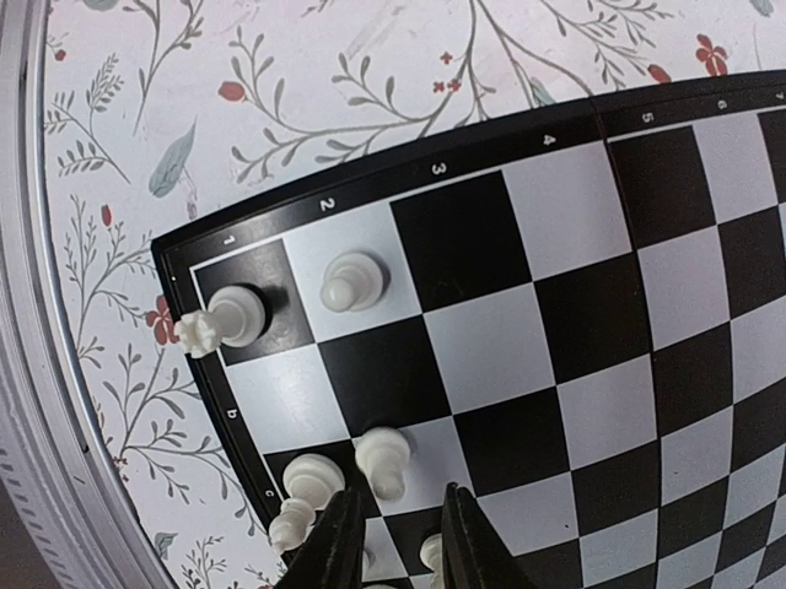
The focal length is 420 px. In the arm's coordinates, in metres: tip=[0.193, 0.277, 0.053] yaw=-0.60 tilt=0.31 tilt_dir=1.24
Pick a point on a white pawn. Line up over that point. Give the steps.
White pawn: pixel (387, 460)
Spot straight below the gripper: (406, 458)
Error right in the picture ~ -0.006 m
Error up in the picture ~ 0.000 m
Picture right, in the arm's axes = (cos(yaw), sin(yaw)) = (cos(-0.60), sin(-0.60)) = (0.825, -0.565)
Picture up, in the arm's axes = (-sin(yaw), cos(yaw)) = (0.565, 0.825)
Move = error right * picture right + error up * picture up = -0.006 * (0.825, -0.565) + 0.000 * (0.565, 0.825) = (-0.005, 0.003) m
New position = tip + move = (0.193, 0.277) + (-0.005, 0.003) = (0.188, 0.280) m
Distance to move = sqrt((-0.005)**2 + 0.003**2) = 0.006 m
Already lined up (within 0.02 m)? 0.006 < 0.02, so yes
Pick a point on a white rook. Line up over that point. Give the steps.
White rook: pixel (235, 317)
Spot straight below the gripper: (406, 458)
Error right in the picture ~ -0.046 m
Error up in the picture ~ 0.044 m
Picture right, in the arm's axes = (cos(yaw), sin(yaw)) = (cos(-0.60), sin(-0.60)) = (0.825, -0.565)
Picture up, in the arm's axes = (-sin(yaw), cos(yaw)) = (0.565, 0.825)
Move = error right * picture right + error up * picture up = -0.046 * (0.825, -0.565) + 0.044 * (0.565, 0.825) = (-0.013, 0.062) m
New position = tip + move = (0.193, 0.277) + (-0.013, 0.062) = (0.180, 0.339) m
Distance to move = sqrt((-0.013)**2 + 0.062**2) = 0.063 m
Already lined up (within 0.02 m)? 0.063 >= 0.02, so no
